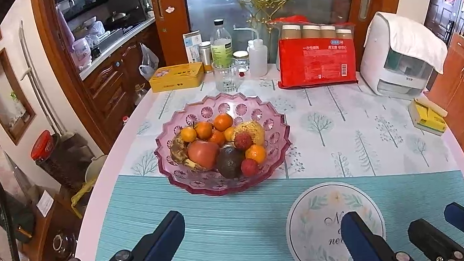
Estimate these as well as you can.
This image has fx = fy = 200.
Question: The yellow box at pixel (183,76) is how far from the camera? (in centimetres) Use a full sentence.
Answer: The yellow box at pixel (183,76) lies at roughly 59.9 centimetres from the camera.

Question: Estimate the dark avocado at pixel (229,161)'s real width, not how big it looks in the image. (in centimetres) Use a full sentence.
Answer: A gripper closing on the dark avocado at pixel (229,161) needs an opening of about 4.7 centimetres.

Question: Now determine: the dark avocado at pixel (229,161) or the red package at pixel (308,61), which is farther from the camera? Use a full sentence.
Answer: Ranking the dark avocado at pixel (229,161) and the red package at pixel (308,61) by depth, the farther comes out as the red package.

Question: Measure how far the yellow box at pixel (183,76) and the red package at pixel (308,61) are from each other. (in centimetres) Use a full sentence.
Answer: The actual distance between the yellow box at pixel (183,76) and the red package at pixel (308,61) is close to 40.1 centimetres.

